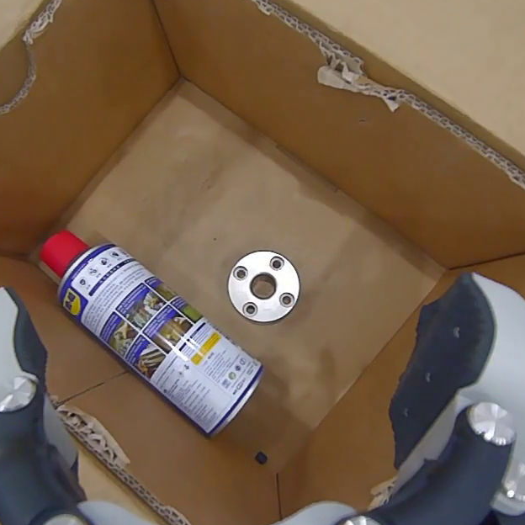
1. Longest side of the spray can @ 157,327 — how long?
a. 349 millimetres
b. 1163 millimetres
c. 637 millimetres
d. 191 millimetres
d
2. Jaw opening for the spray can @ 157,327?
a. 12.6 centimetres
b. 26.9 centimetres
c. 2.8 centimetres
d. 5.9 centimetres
d
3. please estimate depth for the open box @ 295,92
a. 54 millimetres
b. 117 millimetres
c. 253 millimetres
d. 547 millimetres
c
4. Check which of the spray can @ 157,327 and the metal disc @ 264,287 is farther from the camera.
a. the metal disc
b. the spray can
a
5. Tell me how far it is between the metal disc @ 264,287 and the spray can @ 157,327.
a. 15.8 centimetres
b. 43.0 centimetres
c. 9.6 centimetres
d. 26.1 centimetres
c
